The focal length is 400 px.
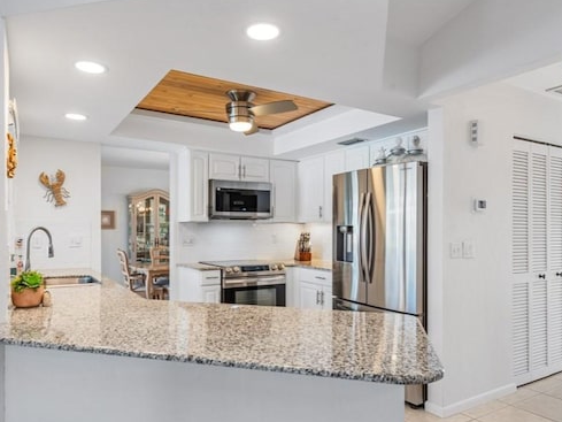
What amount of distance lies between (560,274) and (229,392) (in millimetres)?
3611

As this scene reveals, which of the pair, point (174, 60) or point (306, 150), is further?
point (306, 150)

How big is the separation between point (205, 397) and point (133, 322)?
15.9 inches

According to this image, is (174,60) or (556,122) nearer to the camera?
(174,60)

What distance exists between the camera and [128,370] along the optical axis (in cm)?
136

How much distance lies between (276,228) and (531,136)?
2840 millimetres

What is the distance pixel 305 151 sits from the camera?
14.7ft

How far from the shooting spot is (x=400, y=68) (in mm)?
2708

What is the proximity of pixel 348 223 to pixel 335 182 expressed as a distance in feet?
1.43

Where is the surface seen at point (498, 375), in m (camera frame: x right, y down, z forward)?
(1.68, 1.28, 3.15)

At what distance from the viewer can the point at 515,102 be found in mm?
3374

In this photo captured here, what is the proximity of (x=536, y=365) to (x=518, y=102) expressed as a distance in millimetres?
2196

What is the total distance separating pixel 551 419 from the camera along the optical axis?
2831 millimetres

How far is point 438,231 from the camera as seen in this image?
288 centimetres

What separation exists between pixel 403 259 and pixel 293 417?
1.93 metres

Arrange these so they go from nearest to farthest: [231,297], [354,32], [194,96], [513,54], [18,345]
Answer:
[18,345] → [354,32] → [513,54] → [194,96] → [231,297]

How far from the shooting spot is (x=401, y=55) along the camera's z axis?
8.93ft

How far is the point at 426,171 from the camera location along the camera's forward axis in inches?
119

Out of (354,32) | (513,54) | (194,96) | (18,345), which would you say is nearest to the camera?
(18,345)

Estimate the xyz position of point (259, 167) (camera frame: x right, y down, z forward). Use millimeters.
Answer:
(-263, -503, 4701)

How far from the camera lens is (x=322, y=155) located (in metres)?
4.64

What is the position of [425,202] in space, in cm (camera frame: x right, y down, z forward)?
(105, -5, 300)

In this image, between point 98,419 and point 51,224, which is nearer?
point 98,419
